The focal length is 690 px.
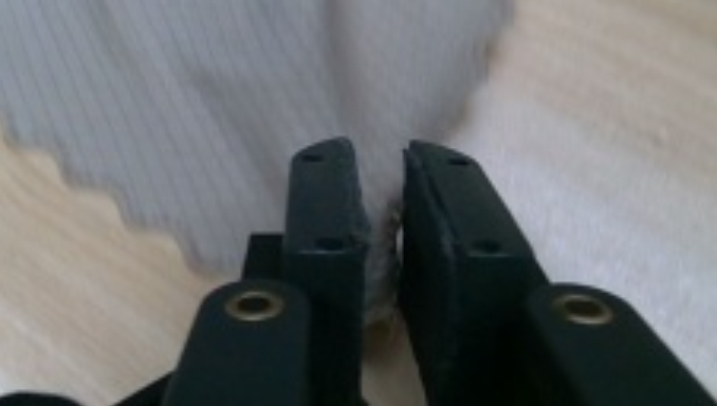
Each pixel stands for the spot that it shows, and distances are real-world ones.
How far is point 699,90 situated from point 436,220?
0.251ft

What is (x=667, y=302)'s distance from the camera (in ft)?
0.38

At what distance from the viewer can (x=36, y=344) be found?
0.11m

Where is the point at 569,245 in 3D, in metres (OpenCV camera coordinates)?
(0.036, 0.007, 0.119)

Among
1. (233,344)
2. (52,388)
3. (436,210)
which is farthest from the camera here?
(52,388)

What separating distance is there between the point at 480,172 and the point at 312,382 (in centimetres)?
3.5

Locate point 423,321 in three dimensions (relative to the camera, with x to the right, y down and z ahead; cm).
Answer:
(0.8, 1.5, 8.6)

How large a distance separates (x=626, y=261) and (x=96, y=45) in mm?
97

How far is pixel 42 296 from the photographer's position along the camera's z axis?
11.2 centimetres

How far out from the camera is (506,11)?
0.442ft

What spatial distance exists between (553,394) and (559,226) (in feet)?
0.20

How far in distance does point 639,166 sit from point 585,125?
1.2 cm

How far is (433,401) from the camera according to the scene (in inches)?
3.22

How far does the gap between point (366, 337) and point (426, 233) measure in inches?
0.82

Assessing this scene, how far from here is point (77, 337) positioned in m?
0.11

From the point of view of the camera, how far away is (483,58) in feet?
0.43

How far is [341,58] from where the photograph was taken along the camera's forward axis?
4.44 inches

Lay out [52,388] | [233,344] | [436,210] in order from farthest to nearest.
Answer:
1. [52,388]
2. [436,210]
3. [233,344]

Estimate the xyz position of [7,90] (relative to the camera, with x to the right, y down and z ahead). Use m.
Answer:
(-0.058, -0.019, 0.110)

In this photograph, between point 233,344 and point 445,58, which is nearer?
point 233,344

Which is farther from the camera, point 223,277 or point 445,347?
point 223,277

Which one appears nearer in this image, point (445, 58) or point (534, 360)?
point (534, 360)

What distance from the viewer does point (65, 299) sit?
0.11 metres
